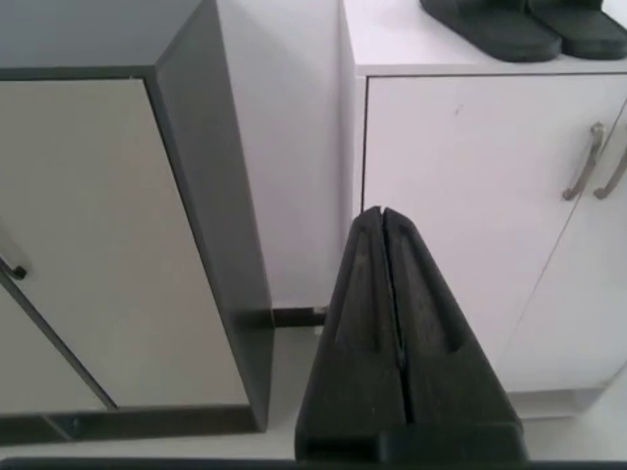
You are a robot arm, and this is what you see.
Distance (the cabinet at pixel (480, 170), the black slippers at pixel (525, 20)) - 0.133 metres
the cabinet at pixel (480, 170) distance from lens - 0.395 metres
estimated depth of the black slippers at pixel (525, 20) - 0.355 metres
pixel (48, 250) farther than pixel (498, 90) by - 0.084 metres
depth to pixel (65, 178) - 0.375 metres
